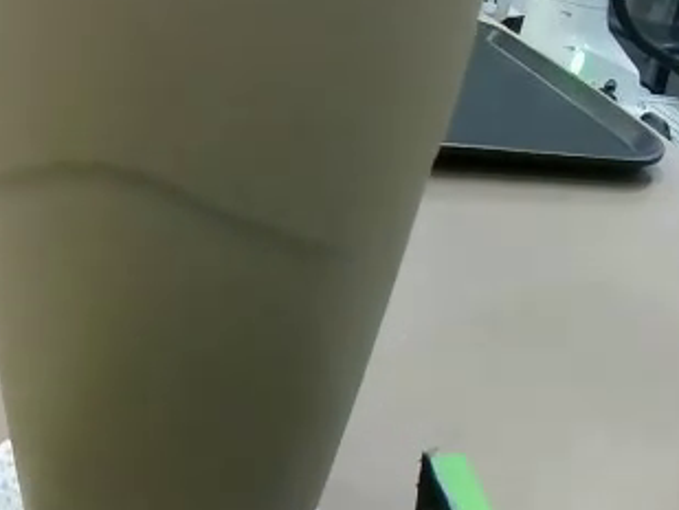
Q: what is distance between pixel (436, 478) and pixel (348, 89)
(in mm)
A: Roughly 75 mm in a straight line.
Q: At what distance from the camera does pixel (436, 478) appear? (in mm)
A: Around 140 mm.
Q: How far into the scene is pixel (106, 16), counting from the camera? (in mm)
A: It's 87 mm away.
Q: please estimate depth for pixel (348, 89)
(in mm)
A: It's 99 mm away.
Q: Please report the distance between the lens and pixel (53, 256). (in mm)
A: 107 mm from the camera.
Q: Need depth of pixel (343, 194) from the camera. (in mm)
A: The depth is 108 mm.
